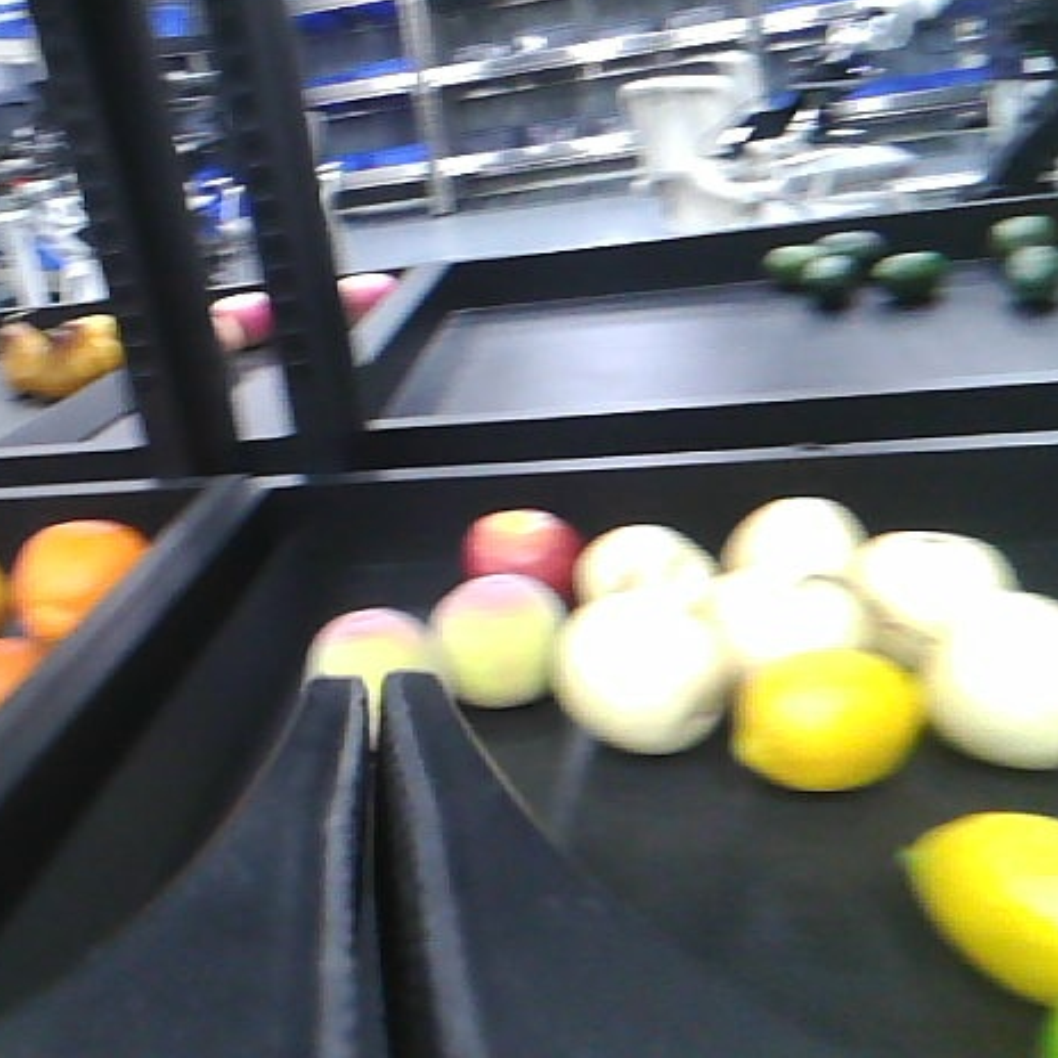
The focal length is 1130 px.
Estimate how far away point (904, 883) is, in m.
0.487
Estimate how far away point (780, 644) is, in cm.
58.6
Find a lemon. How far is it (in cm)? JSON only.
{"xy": [828, 721], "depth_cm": 52.7}
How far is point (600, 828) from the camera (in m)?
0.551
